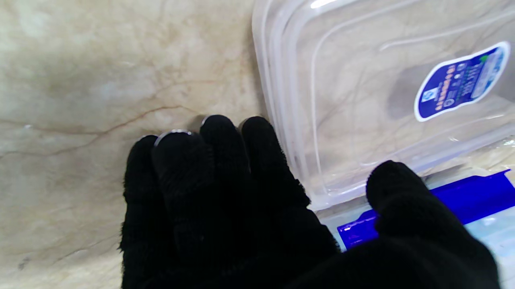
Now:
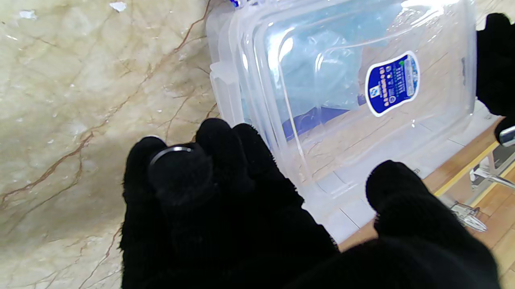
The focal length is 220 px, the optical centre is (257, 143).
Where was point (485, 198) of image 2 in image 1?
out of view
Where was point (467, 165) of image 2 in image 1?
out of view
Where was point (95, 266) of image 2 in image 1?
out of view
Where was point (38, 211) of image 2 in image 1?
out of view
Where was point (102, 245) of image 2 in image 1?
out of view
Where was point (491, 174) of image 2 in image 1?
out of view
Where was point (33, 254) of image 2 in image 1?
out of view
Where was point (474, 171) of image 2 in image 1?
out of view
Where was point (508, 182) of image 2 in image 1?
out of view
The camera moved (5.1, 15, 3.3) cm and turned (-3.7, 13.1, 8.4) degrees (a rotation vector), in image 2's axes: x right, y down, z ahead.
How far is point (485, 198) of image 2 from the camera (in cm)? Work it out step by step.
Match in image 1: out of view, so can't triangulate
Estimated depth ≈ 42.3 cm
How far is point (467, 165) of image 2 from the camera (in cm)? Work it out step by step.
Match in image 1: out of view, so can't triangulate
Estimated depth ≈ 48.3 cm
